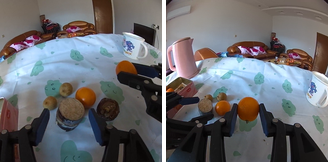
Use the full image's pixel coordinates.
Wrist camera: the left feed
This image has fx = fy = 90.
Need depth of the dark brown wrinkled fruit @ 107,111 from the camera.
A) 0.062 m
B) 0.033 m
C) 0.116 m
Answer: C
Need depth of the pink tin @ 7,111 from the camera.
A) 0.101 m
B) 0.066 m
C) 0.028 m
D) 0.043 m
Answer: A
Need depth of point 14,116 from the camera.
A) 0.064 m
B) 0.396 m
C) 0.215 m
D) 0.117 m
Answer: D
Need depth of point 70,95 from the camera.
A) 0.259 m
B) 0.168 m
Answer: B
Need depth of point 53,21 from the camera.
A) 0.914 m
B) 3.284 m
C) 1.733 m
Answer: B
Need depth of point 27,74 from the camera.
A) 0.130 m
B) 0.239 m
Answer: B
